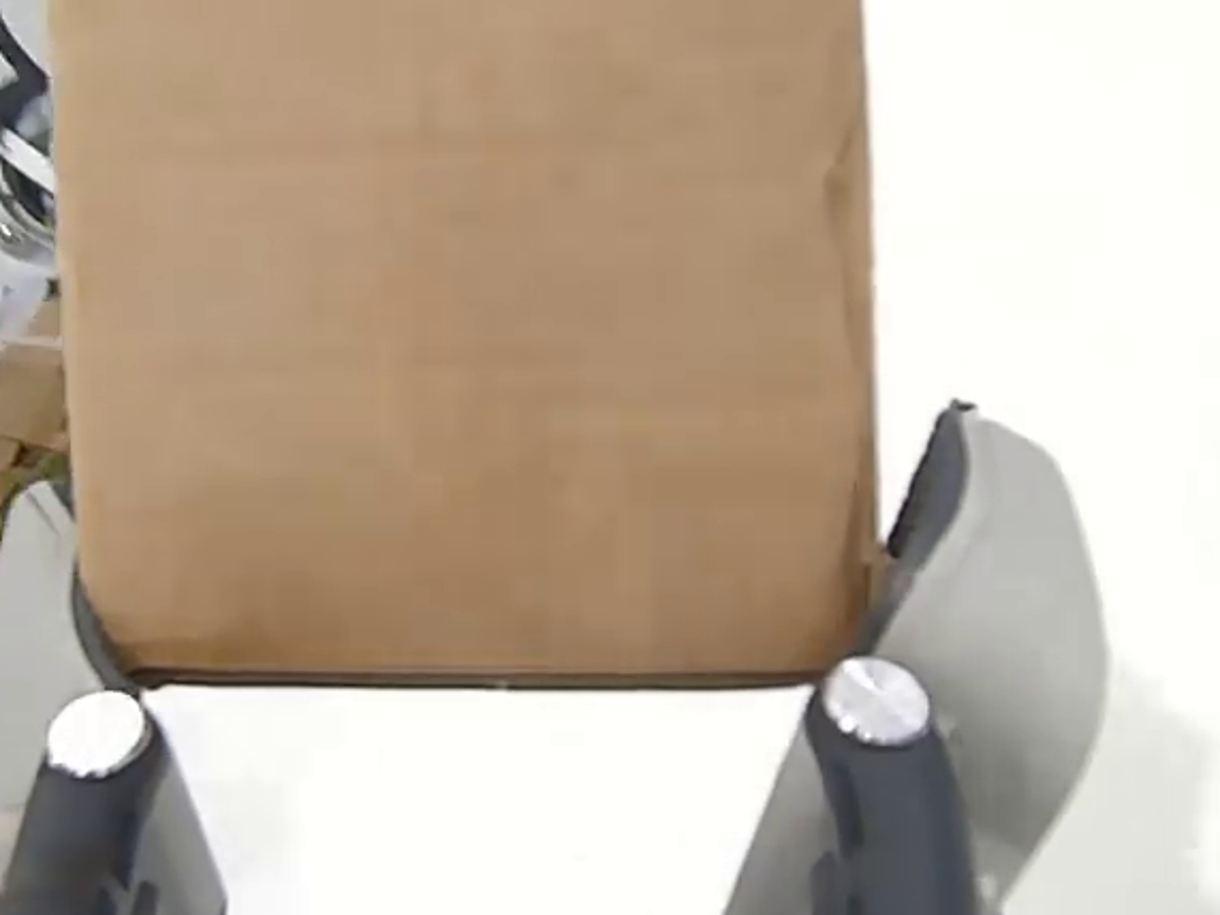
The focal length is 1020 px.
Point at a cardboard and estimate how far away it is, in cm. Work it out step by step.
Location: (468, 174)
Edge pixels: (62, 274), (869, 241)
Size in the image = √((869 - 62)² + (274 - 241)²) = 808 px
Real size ≈ 7.4 cm
Distance = focal length · real size / size in the image = 1020 · 7.4 / 808 = 9.3 cm
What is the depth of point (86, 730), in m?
0.086
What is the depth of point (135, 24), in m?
0.092
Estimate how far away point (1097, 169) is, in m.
0.374
